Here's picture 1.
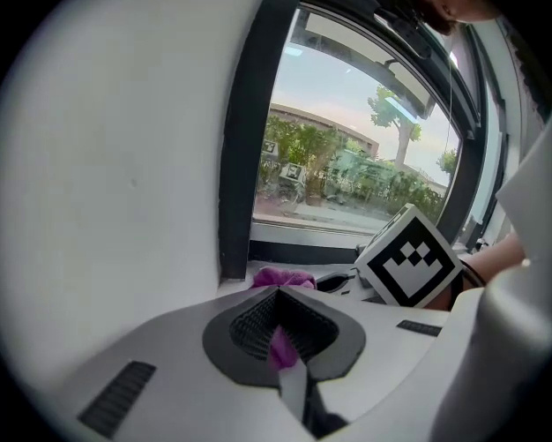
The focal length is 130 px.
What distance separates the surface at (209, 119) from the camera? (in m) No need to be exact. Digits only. 0.09
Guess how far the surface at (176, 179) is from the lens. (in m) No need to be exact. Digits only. 0.07
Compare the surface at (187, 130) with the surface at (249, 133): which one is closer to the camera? surface at (187, 130)
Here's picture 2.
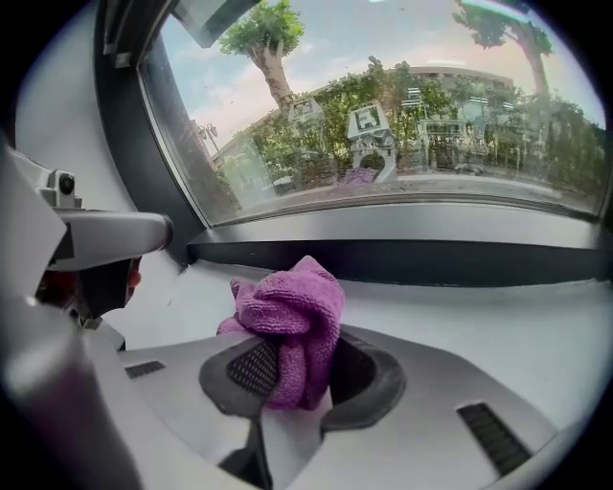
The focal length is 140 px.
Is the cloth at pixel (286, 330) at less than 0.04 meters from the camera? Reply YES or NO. NO
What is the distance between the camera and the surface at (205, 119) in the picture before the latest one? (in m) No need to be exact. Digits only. 0.08
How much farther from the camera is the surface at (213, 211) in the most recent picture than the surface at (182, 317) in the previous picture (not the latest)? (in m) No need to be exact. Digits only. 0.29
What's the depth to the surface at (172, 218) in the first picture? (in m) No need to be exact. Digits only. 0.07
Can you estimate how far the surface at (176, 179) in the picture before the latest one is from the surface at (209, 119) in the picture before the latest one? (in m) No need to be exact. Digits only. 0.06
